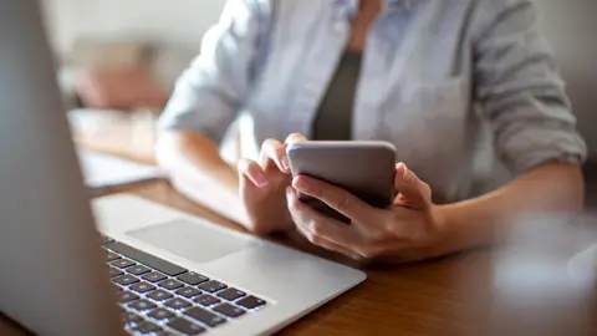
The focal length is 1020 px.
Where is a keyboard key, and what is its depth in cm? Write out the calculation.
Location: (147, 259)
Endpoints: (107, 244), (182, 273)
Span in the image = √((182 − 107)² + (273 − 244)²) = 80 px
Actual span ≈ 6.1 cm
Depth = focal length × actual span ÷ span in the image = 1020 × 6.1 ÷ 80 = 77.8 cm
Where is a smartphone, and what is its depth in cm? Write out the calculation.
Location: (347, 169)
Endpoints: (289, 159), (393, 178)
Span in the image = √((393 − 289)² + (178 − 159)²) = 106 px
Actual span ≈ 7.7 cm
Depth = focal length × actual span ÷ span in the image = 1020 × 7.7 ÷ 106 = 74.1 cm
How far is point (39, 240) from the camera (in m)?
0.61
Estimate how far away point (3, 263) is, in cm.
65.4
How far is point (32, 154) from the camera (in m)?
0.58
